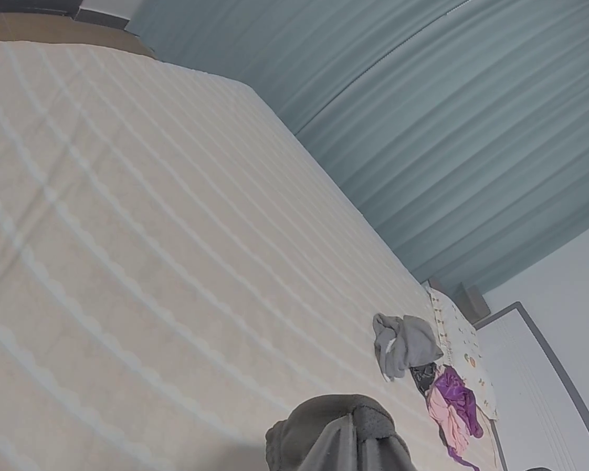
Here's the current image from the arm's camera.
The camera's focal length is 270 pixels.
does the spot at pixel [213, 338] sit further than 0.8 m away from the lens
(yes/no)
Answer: no
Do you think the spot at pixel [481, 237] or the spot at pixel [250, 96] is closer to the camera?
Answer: the spot at pixel [250, 96]
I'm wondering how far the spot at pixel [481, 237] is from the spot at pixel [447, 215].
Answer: 0.30 m
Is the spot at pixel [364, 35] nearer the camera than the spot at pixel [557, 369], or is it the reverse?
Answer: the spot at pixel [557, 369]
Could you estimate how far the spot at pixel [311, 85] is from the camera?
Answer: 1.57 m
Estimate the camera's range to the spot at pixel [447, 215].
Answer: 1.58 m
